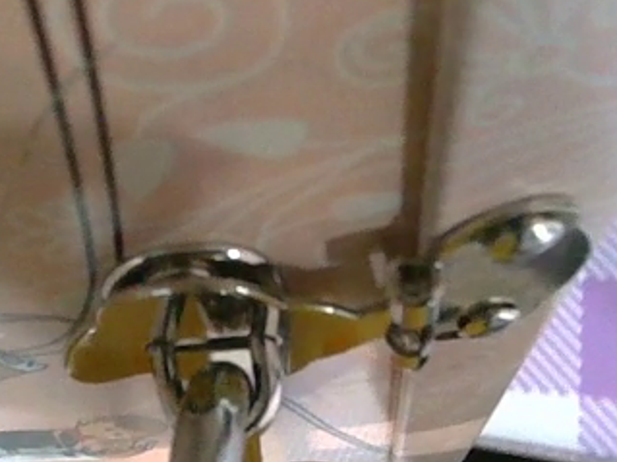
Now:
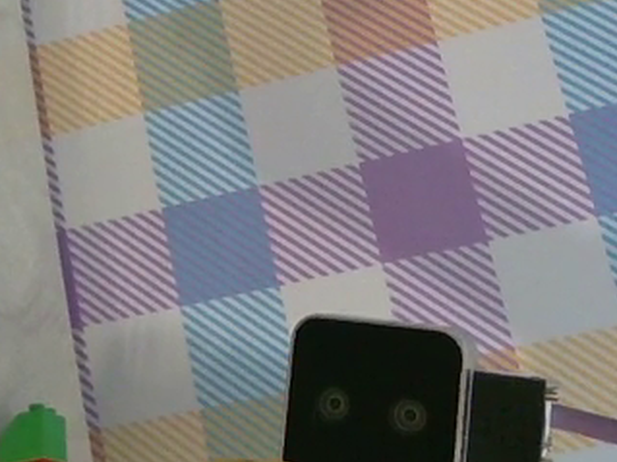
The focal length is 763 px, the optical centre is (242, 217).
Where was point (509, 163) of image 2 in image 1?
out of view
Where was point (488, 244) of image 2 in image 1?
out of view
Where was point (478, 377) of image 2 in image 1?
moved
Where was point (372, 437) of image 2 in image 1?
moved
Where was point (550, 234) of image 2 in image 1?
out of view
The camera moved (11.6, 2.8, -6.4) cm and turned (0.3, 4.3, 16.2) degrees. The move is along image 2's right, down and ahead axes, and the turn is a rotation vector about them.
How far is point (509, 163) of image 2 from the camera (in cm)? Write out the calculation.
In image 1: out of view, so can't triangulate
Depth: about 62.9 cm
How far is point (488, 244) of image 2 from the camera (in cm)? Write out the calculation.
In image 1: out of view, so can't triangulate
Depth: about 62.4 cm
